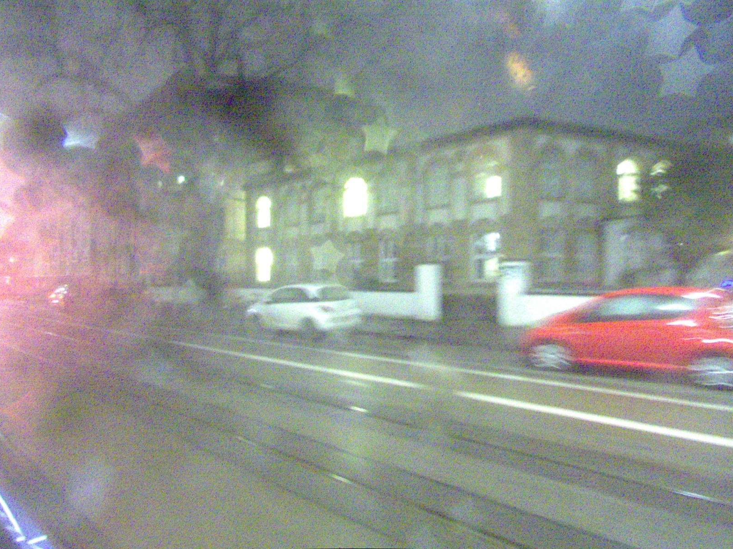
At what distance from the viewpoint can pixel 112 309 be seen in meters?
21.2

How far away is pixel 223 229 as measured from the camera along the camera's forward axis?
17.7m

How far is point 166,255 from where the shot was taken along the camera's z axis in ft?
133

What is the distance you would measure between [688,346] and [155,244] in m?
42.8

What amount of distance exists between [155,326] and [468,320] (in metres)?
11.4

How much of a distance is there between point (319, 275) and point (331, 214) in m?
4.05

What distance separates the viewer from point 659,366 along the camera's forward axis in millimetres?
6941

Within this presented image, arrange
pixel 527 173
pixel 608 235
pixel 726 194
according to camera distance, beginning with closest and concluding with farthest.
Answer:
1. pixel 726 194
2. pixel 527 173
3. pixel 608 235

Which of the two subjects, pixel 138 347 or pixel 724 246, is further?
pixel 724 246

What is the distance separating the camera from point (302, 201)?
1129 inches

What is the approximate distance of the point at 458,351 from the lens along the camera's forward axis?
1044 centimetres

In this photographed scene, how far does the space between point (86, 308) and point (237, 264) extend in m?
18.1

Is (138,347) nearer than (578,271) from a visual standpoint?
Yes

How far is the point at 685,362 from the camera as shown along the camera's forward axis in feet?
22.1

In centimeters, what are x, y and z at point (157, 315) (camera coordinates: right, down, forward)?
(-963, 186, 2100)

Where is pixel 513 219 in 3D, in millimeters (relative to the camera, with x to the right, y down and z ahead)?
(6262, -2267, 19509)

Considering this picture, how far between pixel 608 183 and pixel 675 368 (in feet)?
53.4

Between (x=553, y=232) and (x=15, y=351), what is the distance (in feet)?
63.0

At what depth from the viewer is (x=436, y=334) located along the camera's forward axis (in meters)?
12.3

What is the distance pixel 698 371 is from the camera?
6677 millimetres

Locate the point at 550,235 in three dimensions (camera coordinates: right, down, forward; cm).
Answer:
(804, -168, 2007)

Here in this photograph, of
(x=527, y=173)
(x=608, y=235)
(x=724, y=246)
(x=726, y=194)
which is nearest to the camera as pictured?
(x=724, y=246)

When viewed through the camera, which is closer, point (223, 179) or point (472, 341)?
point (472, 341)
